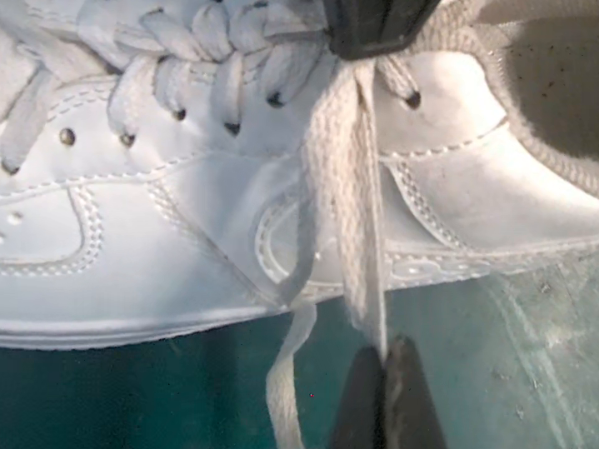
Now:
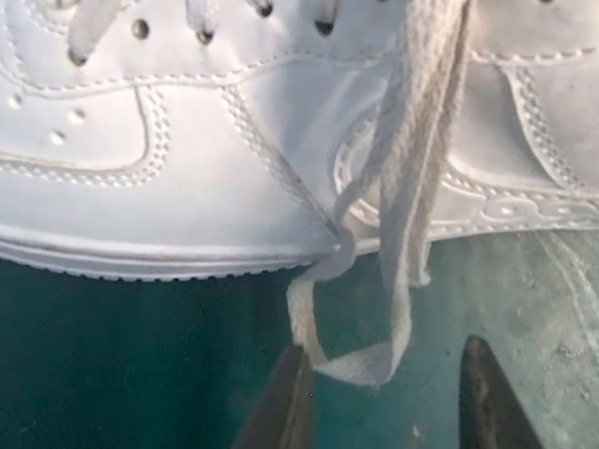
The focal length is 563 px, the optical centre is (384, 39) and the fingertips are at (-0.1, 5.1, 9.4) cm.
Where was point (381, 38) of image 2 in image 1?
[281, 139]
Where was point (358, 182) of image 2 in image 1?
[278, 256]
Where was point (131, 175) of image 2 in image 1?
[70, 264]
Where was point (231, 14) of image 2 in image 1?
[149, 119]
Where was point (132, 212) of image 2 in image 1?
[74, 295]
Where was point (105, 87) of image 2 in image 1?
[39, 191]
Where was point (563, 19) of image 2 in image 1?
[428, 123]
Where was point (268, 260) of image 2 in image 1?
[209, 323]
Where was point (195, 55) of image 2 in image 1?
[119, 156]
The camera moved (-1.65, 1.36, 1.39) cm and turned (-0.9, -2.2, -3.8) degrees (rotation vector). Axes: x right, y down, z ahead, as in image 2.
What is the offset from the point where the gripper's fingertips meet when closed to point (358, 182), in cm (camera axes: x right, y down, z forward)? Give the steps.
Same point in image 1: (278, 256)
Lens distortion: small
Without the rotation = (278, 256) rotated by (0.9, 2.2, 3.8) degrees = (287, 238)
Parallax in x = 287 - 358 = -71 px
Pixels from centre = 287 - 384 = -97 px
Depth = (focal length * move right - pixels from centre * move ahead) / parallax = (563 * (-1.65) - (-97) * 1.39) / (-71) = (-928.95 - (-134.83)) / (-71) = -794.12 / (-71) = 11.2 cm
Right of the camera ≈ -0.5 cm
Down from the camera ≈ 2.6 cm
From the fingertips = (right, down, depth) - fingertips = (-0.5, 2.6, 11.2) - (-0.1, 5.1, 9.4) = (-0.4, -2.5, 1.8) cm
Between the fingers? no
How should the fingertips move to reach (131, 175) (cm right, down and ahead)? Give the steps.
Same point in image 1: (70, 264)
Lens distortion: small, but non-square pixels can throw off triangulation
Depth by eye ≈ 11.8 cm
Right of the camera ≈ -5.3 cm
Down from the camera ≈ 2.6 cm
From the fingertips = (right, down, depth) - fingertips = (-5.3, 2.6, 11.8) - (-0.1, 5.1, 9.4) = (-5.2, -2.5, 2.4) cm
Between the fingers? no
